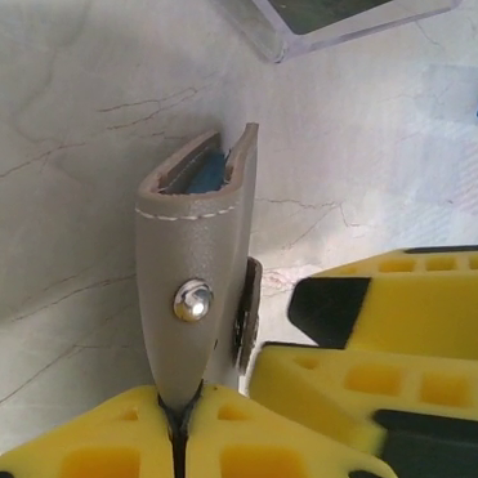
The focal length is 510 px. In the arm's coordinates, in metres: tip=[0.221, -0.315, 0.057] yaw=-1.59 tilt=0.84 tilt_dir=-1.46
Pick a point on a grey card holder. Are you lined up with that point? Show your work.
Grey card holder: at (199, 278)
Spot straight below the gripper: (51, 338)
Gap right in the picture ≈ 0.001 m
Gap up in the picture ≈ 0.029 m
Picture right, in the arm's axes = (cos(yaw), sin(yaw)) = (cos(-1.59), sin(-1.59)) = (-0.019, -1.000)
Picture up, in the arm's axes = (-sin(yaw), cos(yaw)) = (1.000, -0.019)
Move = gap right · picture right + gap up · picture up = 0.001 · (-0.019, -1.000) + 0.029 · (1.000, -0.019) = (0.029, -0.002) m
Goal = tip + move = (0.221, -0.315) + (0.029, -0.002) = (0.250, -0.317) m
Distance to move = √(0.029² + (-0.002)²) = 0.029 m
Lined up (within 0.02 m)? 0.029 ≥ 0.02, so no
